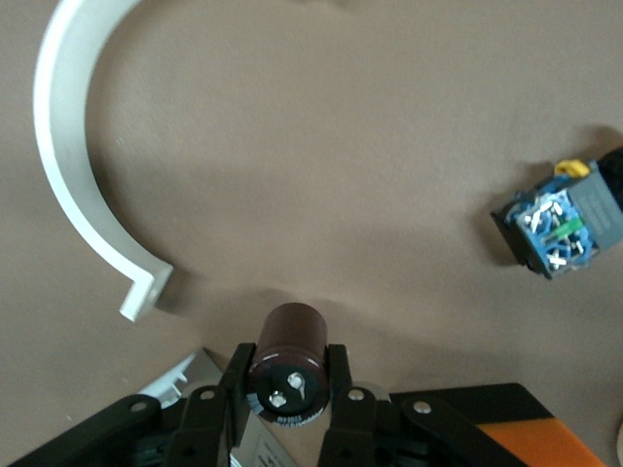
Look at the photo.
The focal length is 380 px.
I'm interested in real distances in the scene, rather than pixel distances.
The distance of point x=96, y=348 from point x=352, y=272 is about 142mm.
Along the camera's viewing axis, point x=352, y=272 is 190mm out.
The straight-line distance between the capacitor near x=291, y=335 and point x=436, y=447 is 61mm.
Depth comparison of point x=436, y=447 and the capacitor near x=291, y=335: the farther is the capacitor near x=291, y=335.
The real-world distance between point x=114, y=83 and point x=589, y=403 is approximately 291mm.
